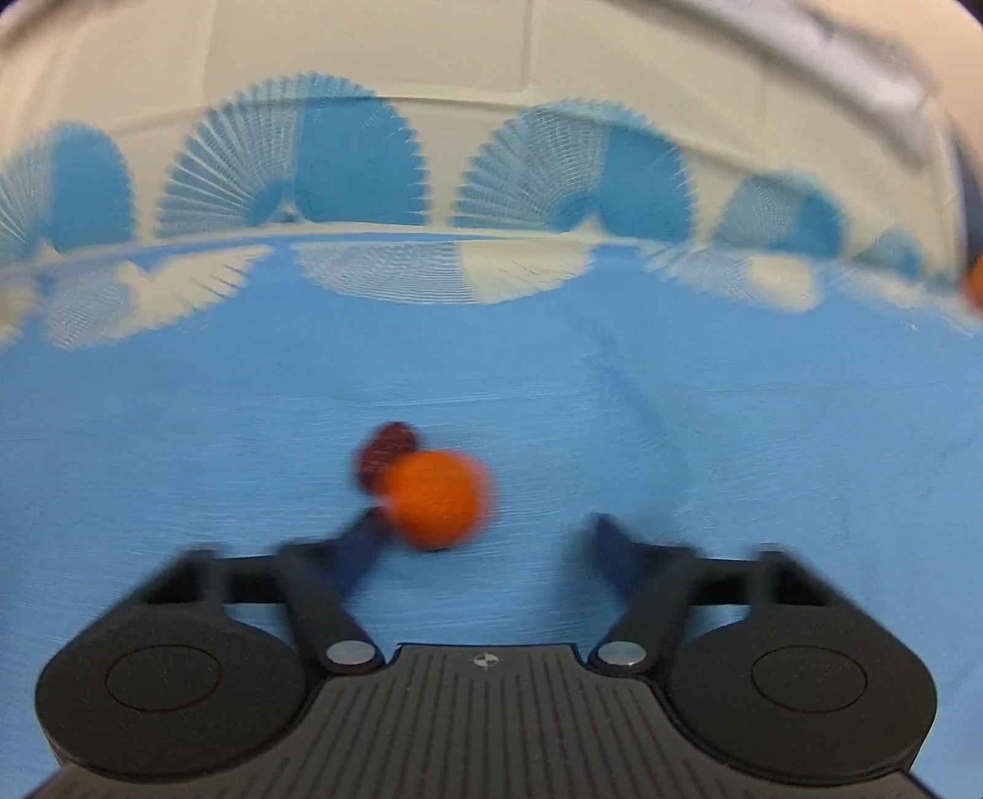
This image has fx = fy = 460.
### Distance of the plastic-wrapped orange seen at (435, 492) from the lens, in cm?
~13.7cm.

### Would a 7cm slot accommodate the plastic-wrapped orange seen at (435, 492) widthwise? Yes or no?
Yes.

